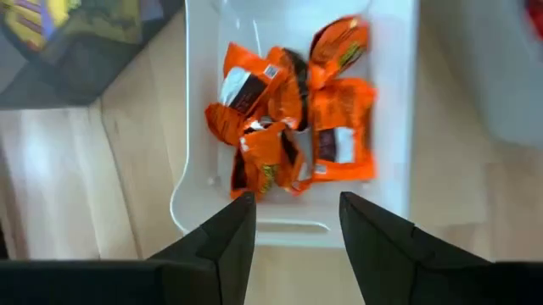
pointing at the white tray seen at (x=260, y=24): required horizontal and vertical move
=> left: 0.021 metres and up: 0.080 metres
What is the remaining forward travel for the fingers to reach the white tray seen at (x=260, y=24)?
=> 0.152 metres
